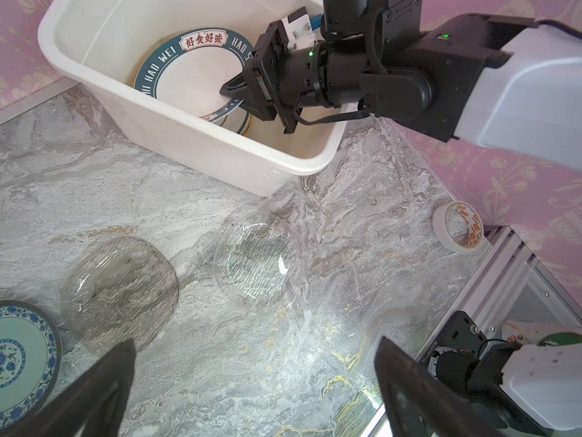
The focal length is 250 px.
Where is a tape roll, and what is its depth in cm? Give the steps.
Location: (475, 229)
Opposite edges: (435, 235), (480, 220)
Apparent size = √((480 − 435)² + (235 − 220)²) = 47 px
Physical size ≈ 9.7 cm
Distance = focal length × physical size / apparent size = 250 × 9.7 / 47 = 51.6 cm
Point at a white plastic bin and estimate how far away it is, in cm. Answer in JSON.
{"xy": [101, 33], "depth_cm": 31.1}
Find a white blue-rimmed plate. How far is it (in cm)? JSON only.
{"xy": [182, 75], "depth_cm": 38.2}
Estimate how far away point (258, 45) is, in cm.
26.8
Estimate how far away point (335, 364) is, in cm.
39.7
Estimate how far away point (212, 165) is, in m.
0.384
